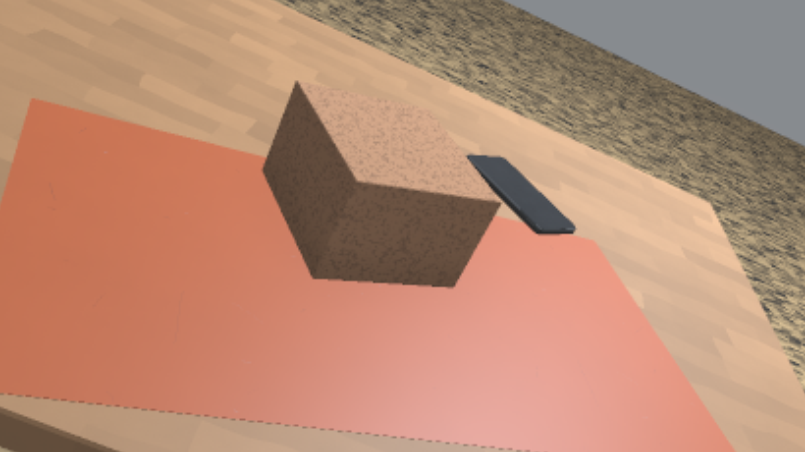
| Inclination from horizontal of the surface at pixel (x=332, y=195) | 90 degrees |
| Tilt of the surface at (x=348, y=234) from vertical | 0 degrees |
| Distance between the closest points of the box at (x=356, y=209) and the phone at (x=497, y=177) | 15.4 centimeters |
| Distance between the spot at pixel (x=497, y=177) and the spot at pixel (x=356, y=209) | 36.3 centimeters |
